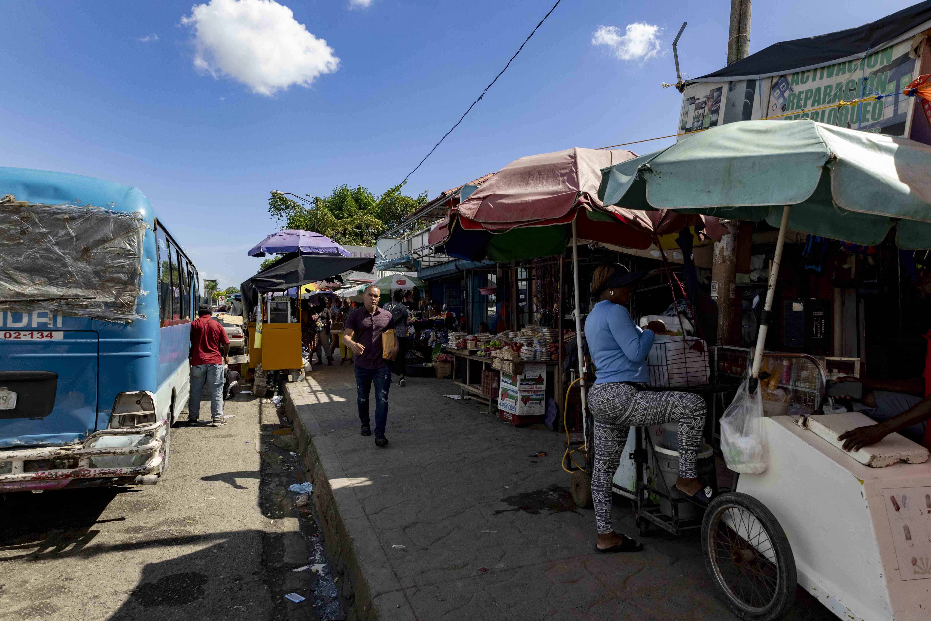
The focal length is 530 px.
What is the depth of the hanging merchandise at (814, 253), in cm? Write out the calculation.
Edges: (819, 236), (810, 270)
Actual size ≈ 34.7 cm
Size in the image = √((819 − 810)² + (270 − 236)²) = 35 px
Depth = focal length × actual size / size in the image = 530 × 34.7 / 35 = 525.5 cm
